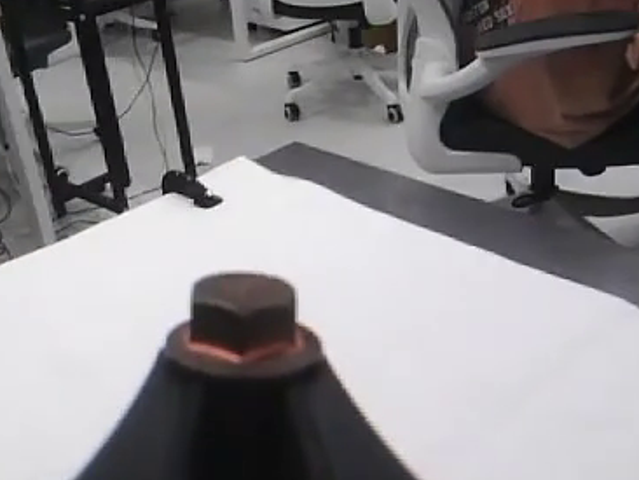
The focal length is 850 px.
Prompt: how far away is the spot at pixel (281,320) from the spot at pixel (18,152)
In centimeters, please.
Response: 188.1

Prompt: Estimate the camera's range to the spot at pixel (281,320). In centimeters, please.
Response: 11.1

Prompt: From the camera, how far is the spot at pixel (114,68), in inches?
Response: 133.3

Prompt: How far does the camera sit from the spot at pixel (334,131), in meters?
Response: 2.887

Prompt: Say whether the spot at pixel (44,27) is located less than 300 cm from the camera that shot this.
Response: yes

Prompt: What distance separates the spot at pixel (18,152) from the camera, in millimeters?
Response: 1858

